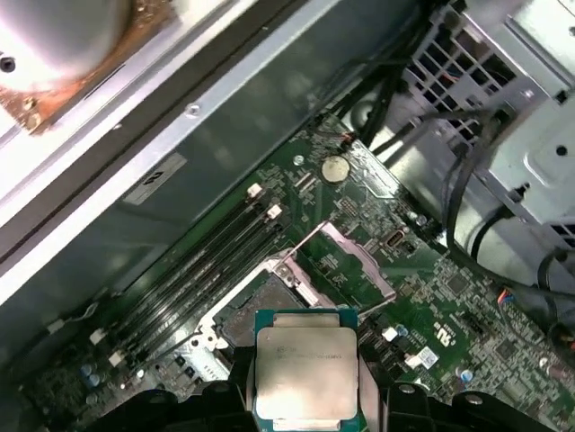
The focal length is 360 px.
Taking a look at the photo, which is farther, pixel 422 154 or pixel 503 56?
pixel 422 154

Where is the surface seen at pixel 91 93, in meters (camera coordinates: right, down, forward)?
(-0.161, -0.104, 0.292)

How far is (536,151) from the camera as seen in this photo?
0.603ft

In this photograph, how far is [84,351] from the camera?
0.26m

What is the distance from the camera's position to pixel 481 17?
0.629ft

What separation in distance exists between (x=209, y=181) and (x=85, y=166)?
0.10 meters

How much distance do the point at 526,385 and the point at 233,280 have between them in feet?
0.74

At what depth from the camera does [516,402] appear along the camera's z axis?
25.4 centimetres

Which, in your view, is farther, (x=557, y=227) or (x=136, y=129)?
(x=557, y=227)

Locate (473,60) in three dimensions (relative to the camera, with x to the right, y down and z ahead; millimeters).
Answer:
(112, -95, 212)

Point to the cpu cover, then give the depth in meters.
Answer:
[363, 258], 0.261 meters

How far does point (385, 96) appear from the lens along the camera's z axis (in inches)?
10.85

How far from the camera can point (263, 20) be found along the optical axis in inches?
4.62

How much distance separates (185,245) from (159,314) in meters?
0.05

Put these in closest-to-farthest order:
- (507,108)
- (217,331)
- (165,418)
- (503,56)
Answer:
(165,418), (503,56), (507,108), (217,331)

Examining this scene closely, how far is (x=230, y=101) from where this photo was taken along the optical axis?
12.0cm

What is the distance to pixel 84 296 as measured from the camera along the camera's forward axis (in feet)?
0.71

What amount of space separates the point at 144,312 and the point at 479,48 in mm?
275
